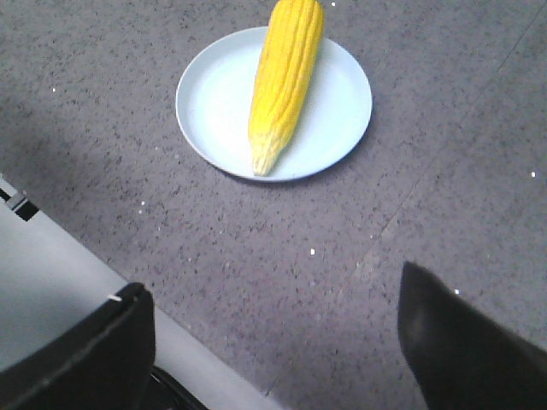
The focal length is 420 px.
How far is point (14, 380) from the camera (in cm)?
7.1
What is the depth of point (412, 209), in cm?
36.5
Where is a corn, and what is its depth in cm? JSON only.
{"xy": [295, 27], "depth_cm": 38.2}
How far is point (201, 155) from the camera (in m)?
0.392
